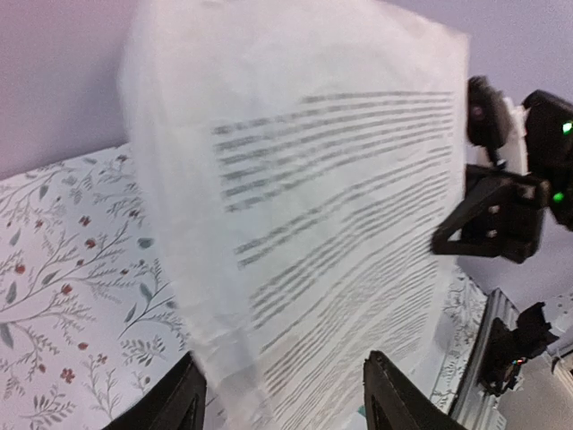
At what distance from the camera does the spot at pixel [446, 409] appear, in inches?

Looks like 14.4 in.

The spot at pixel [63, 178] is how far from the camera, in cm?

Approximately 39.3 cm.

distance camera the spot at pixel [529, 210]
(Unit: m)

Looks like 0.189 m.

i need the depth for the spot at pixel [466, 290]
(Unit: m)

Somewhere near 0.583 m.

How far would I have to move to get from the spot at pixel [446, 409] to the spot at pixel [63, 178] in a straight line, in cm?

Straight line: 70.9 cm.

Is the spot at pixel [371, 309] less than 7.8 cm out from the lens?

no

